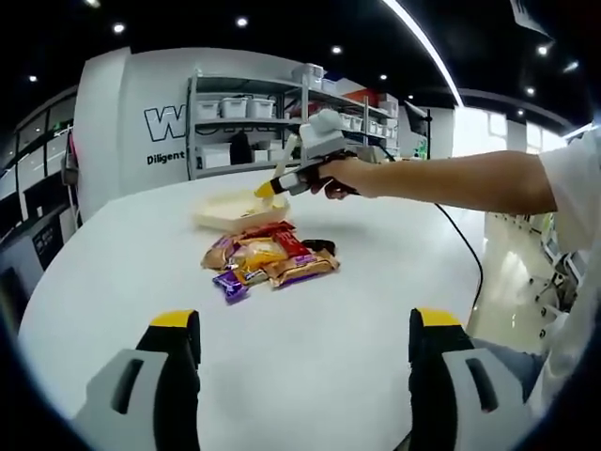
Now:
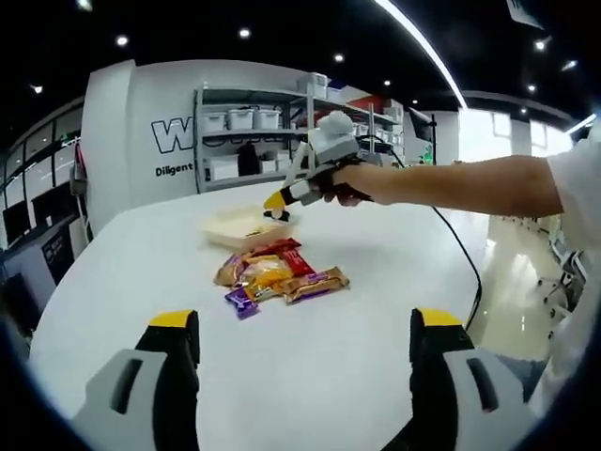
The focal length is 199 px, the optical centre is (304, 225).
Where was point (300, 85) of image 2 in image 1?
[296, 75]
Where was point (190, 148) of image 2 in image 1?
[182, 137]
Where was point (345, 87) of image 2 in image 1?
[341, 80]
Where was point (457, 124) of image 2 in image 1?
[453, 121]
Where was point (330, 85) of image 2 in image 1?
[325, 76]
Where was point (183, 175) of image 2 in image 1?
[175, 163]
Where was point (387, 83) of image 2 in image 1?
[383, 77]
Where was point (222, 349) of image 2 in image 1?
[209, 334]
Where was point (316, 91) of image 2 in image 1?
[312, 82]
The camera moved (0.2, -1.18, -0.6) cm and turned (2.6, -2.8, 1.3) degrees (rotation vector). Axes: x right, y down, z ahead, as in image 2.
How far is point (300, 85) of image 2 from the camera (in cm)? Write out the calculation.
In image 1: (296, 75)
Lens distortion: too large to triangulate
Depth by eye ≈ 253.6 cm
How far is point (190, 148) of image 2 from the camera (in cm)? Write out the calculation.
In image 1: (182, 137)
Lens distortion: too large to triangulate
Depth by eye ≈ 223.3 cm
